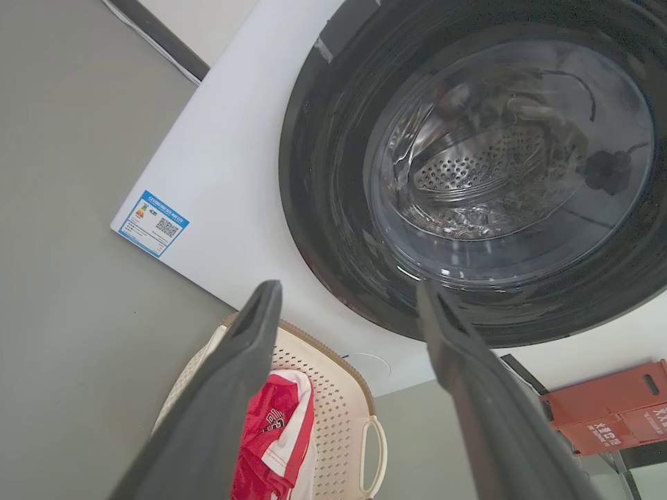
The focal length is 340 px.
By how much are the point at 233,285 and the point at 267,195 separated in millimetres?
191

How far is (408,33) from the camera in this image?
0.965 feet

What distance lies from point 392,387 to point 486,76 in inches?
22.74

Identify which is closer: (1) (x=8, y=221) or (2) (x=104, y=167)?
(1) (x=8, y=221)

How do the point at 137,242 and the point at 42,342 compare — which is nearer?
the point at 42,342

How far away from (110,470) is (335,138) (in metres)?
0.46

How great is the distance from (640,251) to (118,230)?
72.4 cm

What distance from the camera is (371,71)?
32.1 cm

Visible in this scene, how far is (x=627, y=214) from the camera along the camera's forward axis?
1.262 ft

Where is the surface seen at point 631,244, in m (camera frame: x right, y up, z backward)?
(0.362, 0.007, -0.387)

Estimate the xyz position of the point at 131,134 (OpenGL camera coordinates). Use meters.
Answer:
(-0.391, 0.224, -0.688)

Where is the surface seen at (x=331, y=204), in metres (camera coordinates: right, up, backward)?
(-0.003, 0.054, -0.412)

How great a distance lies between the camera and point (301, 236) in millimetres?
456

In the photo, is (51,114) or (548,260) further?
(51,114)

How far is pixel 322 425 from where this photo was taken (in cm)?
59.5

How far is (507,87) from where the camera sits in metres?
0.34

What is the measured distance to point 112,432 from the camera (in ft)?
1.37

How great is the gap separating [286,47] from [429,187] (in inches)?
8.83

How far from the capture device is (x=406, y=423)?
84.4 cm

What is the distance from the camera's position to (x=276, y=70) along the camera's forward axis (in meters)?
0.36

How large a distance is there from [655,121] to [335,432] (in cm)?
61.0
